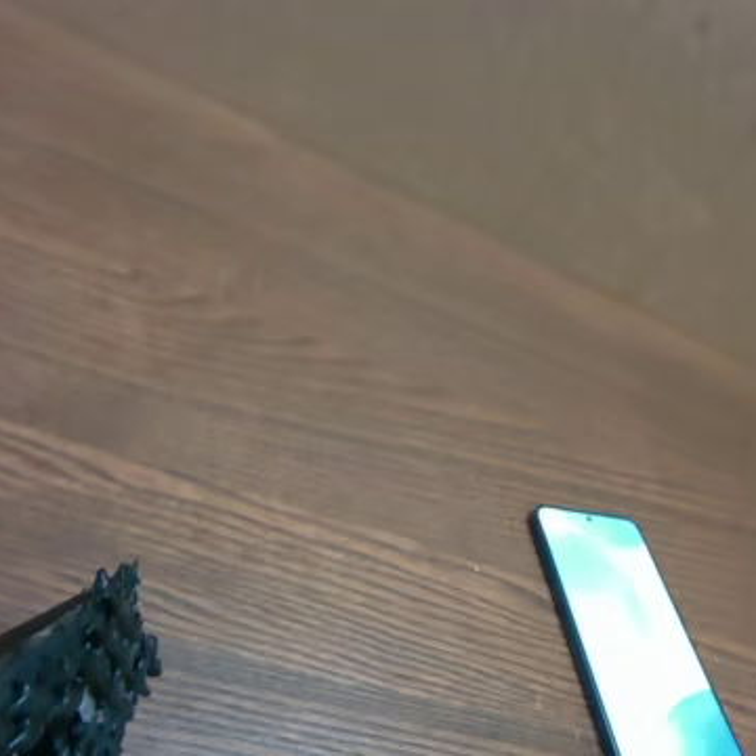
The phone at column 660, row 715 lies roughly 25.6 cm from the fingertips.
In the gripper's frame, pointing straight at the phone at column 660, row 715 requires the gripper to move down.
